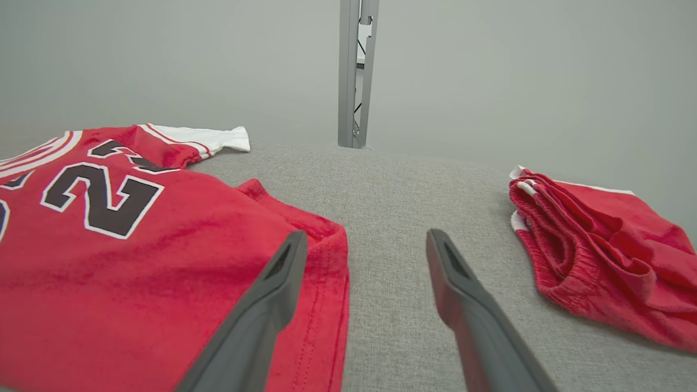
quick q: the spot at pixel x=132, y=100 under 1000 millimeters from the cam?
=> Yes
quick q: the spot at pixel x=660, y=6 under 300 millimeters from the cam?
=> No
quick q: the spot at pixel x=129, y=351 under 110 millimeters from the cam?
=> No
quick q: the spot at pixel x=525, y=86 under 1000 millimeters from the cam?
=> Yes
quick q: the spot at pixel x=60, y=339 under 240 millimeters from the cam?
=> Yes
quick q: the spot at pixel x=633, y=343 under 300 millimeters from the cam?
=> Yes
